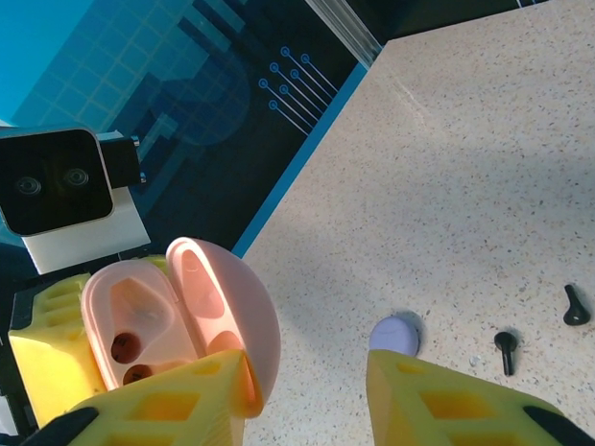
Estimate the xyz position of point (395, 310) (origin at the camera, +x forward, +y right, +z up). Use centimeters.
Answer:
(38.6, 10.2, -9.0)

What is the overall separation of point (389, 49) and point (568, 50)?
34.9 cm

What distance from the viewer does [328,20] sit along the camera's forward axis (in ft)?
2.364

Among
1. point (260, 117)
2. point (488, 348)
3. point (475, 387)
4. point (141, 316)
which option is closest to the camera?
point (475, 387)

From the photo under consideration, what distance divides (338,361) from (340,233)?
17.7cm

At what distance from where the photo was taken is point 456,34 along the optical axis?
1.846 feet

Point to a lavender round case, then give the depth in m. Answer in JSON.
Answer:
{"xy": [394, 335], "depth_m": 0.351}

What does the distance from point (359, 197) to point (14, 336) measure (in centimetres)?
45.7

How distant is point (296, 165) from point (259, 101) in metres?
0.140

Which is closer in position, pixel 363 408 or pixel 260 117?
pixel 363 408

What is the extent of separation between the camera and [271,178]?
0.765 metres

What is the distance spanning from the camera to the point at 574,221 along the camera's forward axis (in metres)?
0.303

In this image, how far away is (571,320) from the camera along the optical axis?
0.859ft

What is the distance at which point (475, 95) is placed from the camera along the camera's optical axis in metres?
0.464

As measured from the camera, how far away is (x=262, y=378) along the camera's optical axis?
90 mm

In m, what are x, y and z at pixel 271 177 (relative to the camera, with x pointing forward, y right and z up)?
(0.765, -0.053, 0.091)

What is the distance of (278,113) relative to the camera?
2.421ft

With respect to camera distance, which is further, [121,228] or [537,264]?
[537,264]
